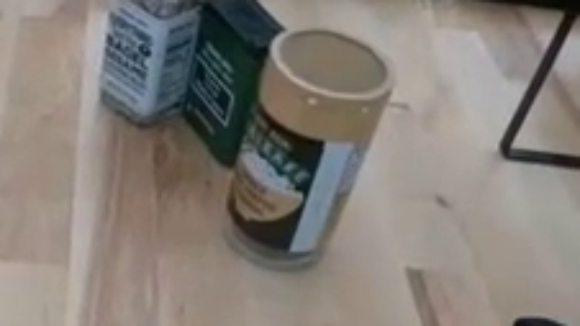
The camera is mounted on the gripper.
**Question:** What is the true 3D distance from the white-lidded jar at <152, 29> to the tan cylinder at <329, 75> in inches?
**Answer:** 4.5 inches

**Question:** the tan cylinder at <329, 75> how wide
(Unit: inches)
**Answer:** 2.2 inches

**Question:** What is the true length of the tan cylinder at <329, 75>, not its size in pixels in inches?
**Answer:** 4.7 inches

**Question:** Report the depth value at the white-lidded jar at <152, 29>. (Unit: inches)
**Answer:** 18.0 inches

**Question:** the depth at the tan cylinder at <329, 75> in inches?
**Answer:** 15.3 inches

